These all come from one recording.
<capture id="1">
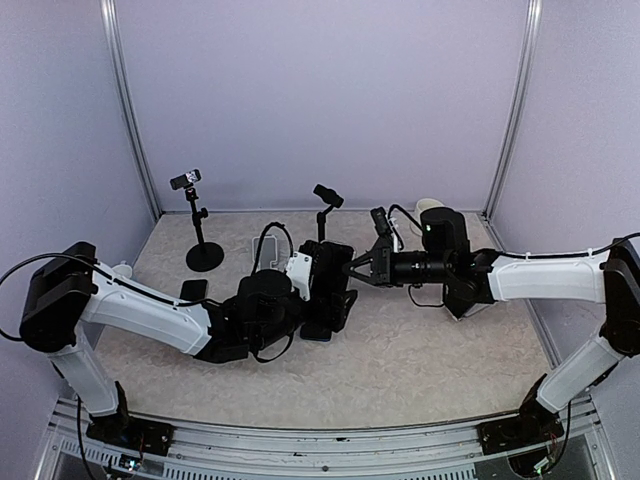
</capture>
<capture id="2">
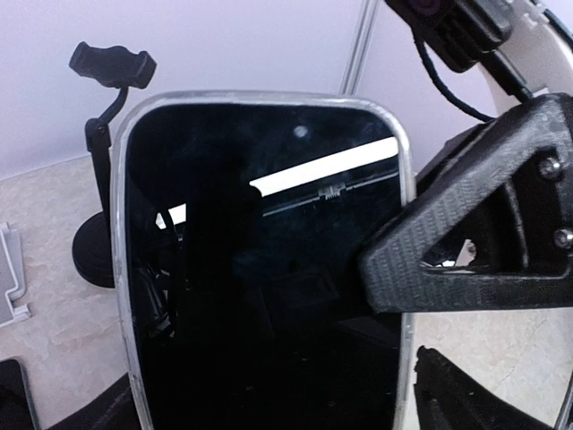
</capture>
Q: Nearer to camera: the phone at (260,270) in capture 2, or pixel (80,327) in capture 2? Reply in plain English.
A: The phone at (260,270) in capture 2.
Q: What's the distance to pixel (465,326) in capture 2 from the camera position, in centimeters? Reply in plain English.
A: It's roughly 31.9 cm from the lens.
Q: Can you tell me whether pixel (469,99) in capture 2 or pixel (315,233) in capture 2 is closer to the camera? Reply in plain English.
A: Pixel (315,233) in capture 2, by the look of it.
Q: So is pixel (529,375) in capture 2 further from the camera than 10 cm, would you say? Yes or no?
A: yes
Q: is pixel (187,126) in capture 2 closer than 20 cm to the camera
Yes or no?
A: yes
